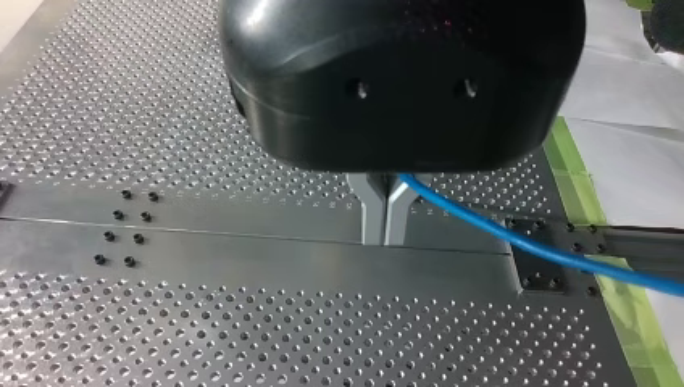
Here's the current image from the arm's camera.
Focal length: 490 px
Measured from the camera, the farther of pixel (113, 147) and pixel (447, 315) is pixel (113, 147).
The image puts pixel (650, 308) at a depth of 20.9in.
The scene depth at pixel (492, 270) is 21.7in.
